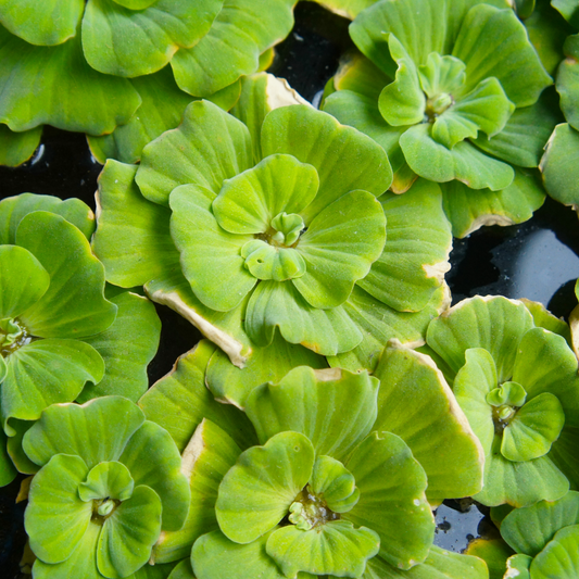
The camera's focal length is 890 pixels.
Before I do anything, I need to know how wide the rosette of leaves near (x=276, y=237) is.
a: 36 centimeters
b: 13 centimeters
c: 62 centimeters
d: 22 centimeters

b

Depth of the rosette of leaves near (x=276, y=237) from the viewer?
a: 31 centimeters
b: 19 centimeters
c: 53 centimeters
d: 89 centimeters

a

